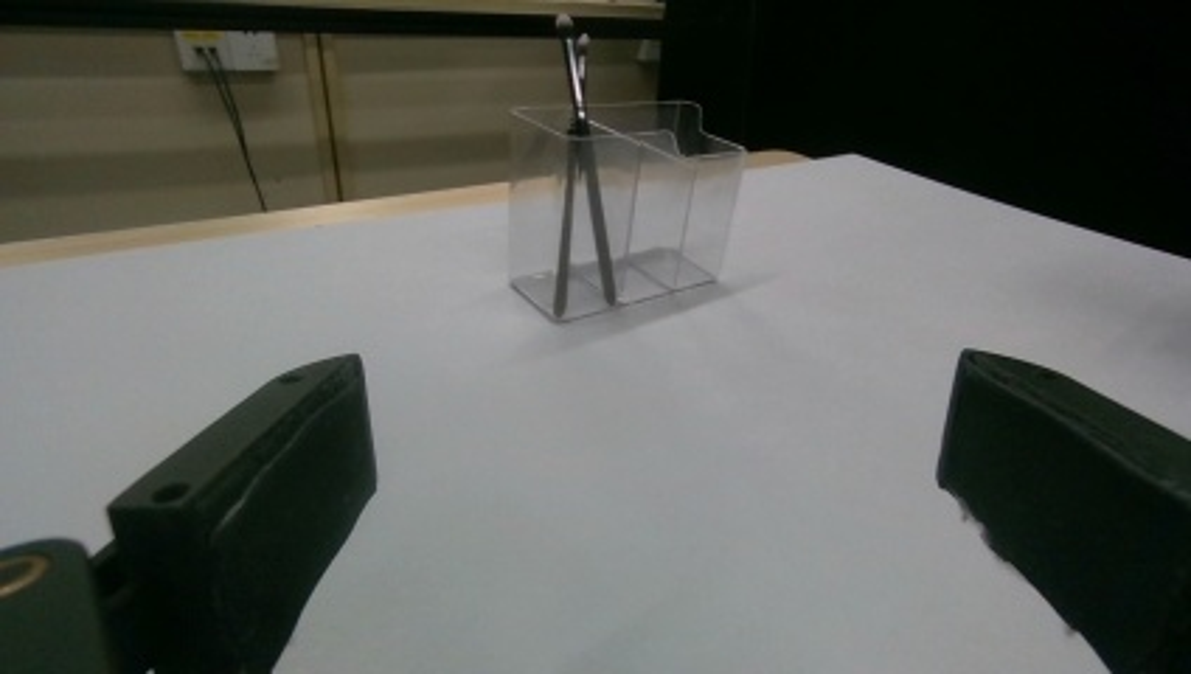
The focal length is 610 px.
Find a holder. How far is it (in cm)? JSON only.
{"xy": [627, 203], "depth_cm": 31.5}
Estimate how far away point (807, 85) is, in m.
1.37
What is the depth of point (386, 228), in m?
0.41
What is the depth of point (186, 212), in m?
1.27
